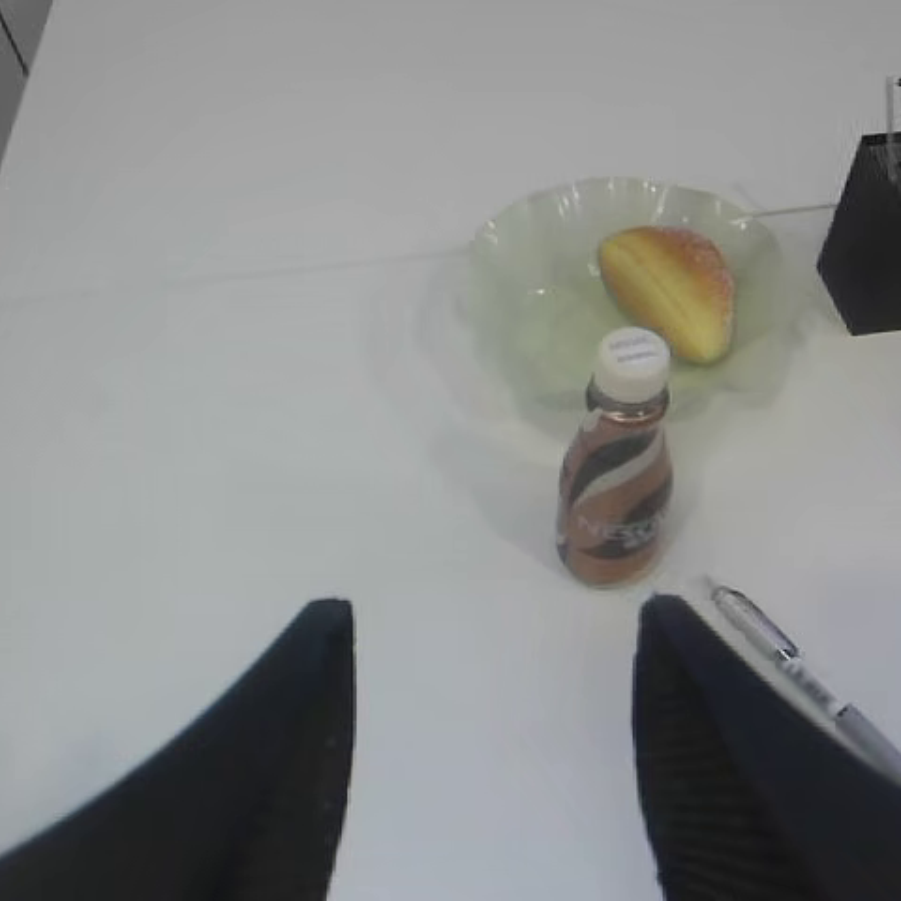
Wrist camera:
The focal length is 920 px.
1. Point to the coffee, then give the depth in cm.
(620, 481), 42.9 centimetres
